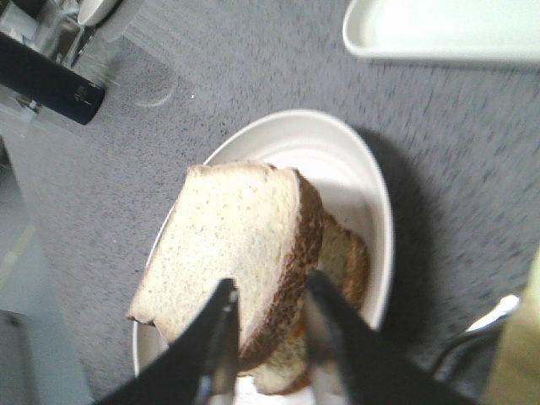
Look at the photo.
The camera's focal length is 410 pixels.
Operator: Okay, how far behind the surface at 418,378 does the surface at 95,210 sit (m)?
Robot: 0.436 m.
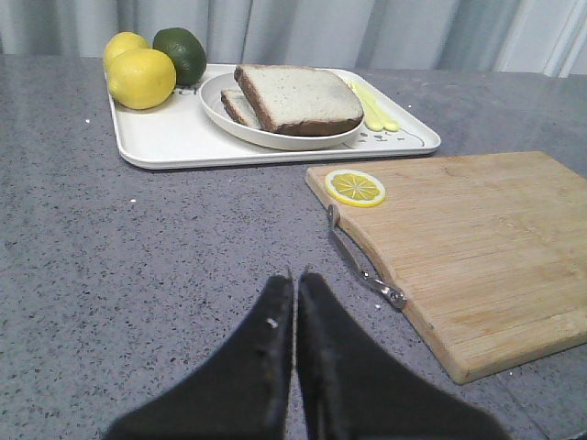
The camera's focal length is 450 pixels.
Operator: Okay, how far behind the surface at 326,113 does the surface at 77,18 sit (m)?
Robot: 0.137 m.
